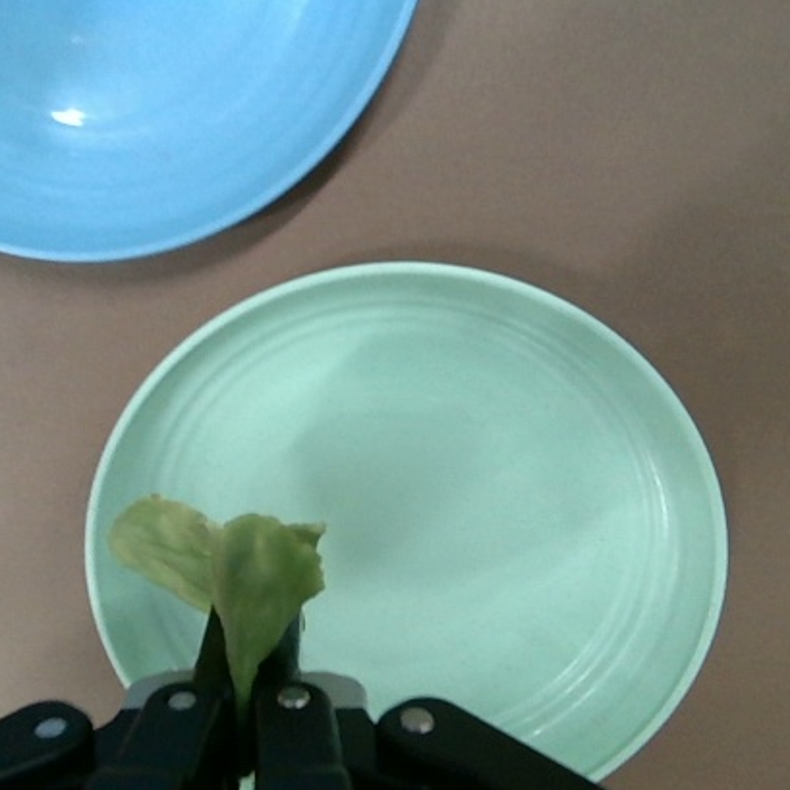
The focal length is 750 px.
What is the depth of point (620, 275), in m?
0.236
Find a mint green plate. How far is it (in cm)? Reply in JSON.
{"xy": [508, 479], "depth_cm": 24.1}
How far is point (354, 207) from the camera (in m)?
0.234
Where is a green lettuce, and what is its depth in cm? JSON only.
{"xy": [252, 570], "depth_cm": 14.5}
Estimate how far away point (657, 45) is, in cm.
21.7
